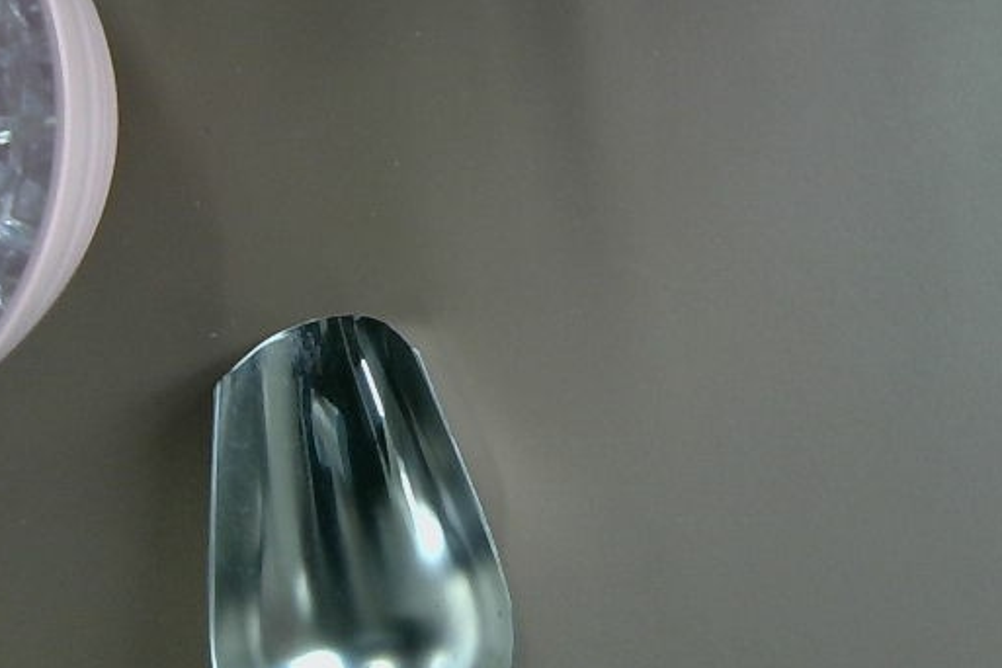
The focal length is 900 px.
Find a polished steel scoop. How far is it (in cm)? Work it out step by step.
Position in the image: (356, 569)
Edge pixels: (213, 501), (477, 501)
Span in pixels = 477 - 213 = 264 px
True span ~ 8.6 cm
Distance = focal length * true span / span in pixels = 900 * 8.6 / 264 = 29.3 cm
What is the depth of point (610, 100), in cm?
31.0
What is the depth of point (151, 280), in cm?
31.9
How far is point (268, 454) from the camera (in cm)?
29.7
